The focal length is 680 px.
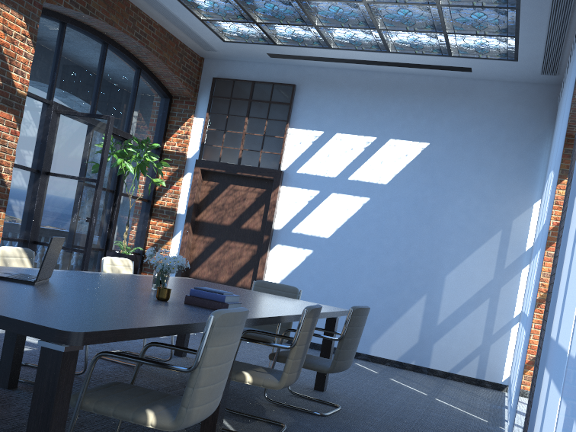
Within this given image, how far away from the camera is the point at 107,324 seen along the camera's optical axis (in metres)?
2.68

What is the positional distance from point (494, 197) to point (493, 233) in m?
0.47

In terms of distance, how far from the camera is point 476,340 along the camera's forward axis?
881cm

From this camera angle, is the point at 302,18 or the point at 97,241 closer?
the point at 302,18

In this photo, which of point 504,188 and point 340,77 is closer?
point 504,188

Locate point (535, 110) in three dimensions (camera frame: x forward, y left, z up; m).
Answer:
(8.93, -3.20, 1.36)

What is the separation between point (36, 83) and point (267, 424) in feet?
16.5

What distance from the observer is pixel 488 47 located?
8018 millimetres

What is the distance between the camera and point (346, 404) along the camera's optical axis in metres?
5.98

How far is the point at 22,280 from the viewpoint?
12.0 feet

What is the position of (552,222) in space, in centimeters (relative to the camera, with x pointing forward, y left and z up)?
(860, -333, -8)

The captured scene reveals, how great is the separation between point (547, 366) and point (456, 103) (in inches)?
272

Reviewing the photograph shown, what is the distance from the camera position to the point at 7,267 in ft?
14.6

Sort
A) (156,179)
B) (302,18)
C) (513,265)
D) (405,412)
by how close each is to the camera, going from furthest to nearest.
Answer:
(156,179), (513,265), (302,18), (405,412)

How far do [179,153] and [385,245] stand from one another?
3.47m

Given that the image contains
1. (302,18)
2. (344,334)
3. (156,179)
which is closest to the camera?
(344,334)

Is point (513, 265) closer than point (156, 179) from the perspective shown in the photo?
Yes

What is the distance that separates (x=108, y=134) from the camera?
307 inches

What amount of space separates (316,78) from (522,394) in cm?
514

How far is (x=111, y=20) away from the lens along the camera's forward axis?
820 centimetres

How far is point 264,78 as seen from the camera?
10158mm

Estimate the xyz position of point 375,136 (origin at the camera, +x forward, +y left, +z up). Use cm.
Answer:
(954, -122, 110)

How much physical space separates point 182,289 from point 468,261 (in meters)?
4.88
